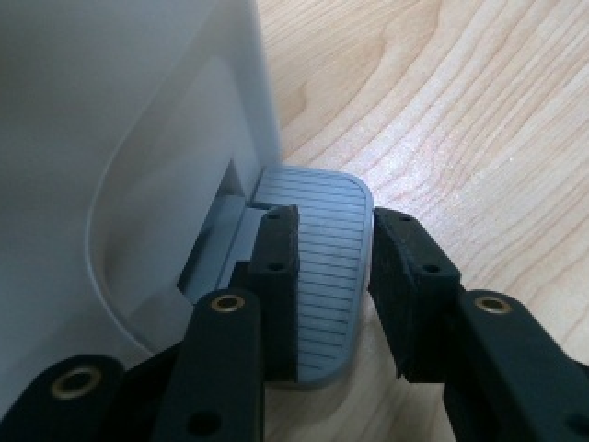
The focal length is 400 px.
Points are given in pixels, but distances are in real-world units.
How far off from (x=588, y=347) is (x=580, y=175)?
2.31 inches

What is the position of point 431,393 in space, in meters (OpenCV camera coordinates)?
(0.035, 0.044, 0.101)

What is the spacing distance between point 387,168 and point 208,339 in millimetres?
103

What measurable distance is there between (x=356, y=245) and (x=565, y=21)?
0.526 feet

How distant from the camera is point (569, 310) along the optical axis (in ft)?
0.352

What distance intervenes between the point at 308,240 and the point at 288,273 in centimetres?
3.4

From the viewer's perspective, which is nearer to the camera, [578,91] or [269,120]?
[269,120]

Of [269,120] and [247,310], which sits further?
[269,120]

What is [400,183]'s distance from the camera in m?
0.140

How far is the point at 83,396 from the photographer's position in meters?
0.051

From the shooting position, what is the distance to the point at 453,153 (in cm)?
14.4

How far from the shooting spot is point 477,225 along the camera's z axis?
0.413 feet

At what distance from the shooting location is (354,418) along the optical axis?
101 mm

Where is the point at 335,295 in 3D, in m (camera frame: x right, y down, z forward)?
(0.010, 0.018, 0.097)

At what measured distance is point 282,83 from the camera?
0.182 meters

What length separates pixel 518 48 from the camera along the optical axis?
0.171 metres

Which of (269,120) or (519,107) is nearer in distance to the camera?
(269,120)
